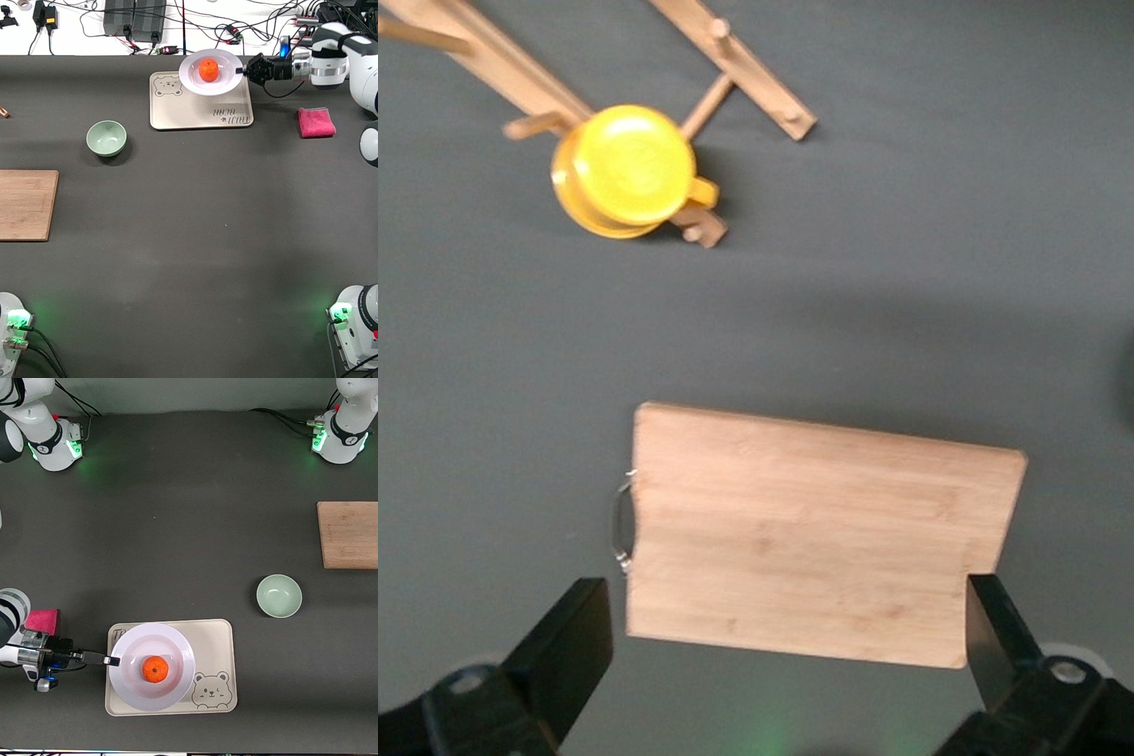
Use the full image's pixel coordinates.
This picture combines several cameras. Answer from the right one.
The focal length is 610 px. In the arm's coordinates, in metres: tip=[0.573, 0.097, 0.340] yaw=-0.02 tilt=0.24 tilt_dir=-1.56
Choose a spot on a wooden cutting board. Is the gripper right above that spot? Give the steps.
Wooden cutting board: at (816, 544)
Going straight down, the gripper lands at: (811, 324)
Error right in the picture ≈ -0.002 m
Error up in the picture ≈ -0.202 m
Picture right, in the arm's axes = (cos(yaw), sin(yaw)) = (cos(-0.02), sin(-0.02)) = (1.000, -0.020)
Picture up, in the arm's axes = (-sin(yaw), cos(yaw)) = (0.020, 1.000)
Move = error right · picture right + error up · picture up = -0.002 · (1.000, -0.020) + (-0.202) · (0.020, 1.000) = (-0.006, -0.202) m
New position = tip + move = (0.573, 0.097) + (-0.006, -0.202) = (0.567, -0.105) m
Length of the move = √((-0.006)² + (-0.202)²) = 0.202 m
Lined up (within 0.02 m)? 0.202 ≥ 0.02, so no
